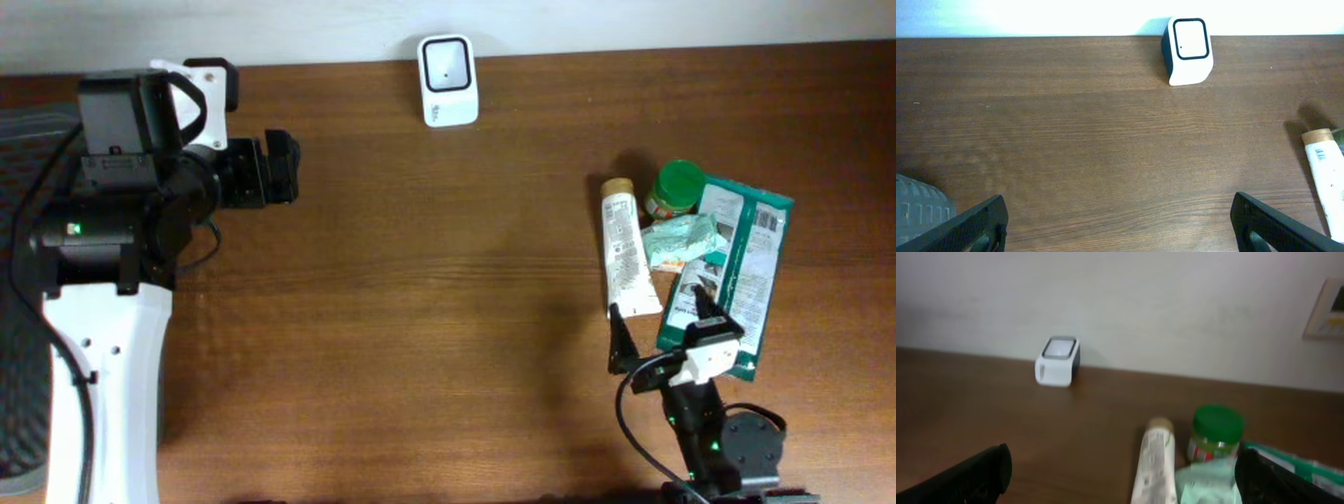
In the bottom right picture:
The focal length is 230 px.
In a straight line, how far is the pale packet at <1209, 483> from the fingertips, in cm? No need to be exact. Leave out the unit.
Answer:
20
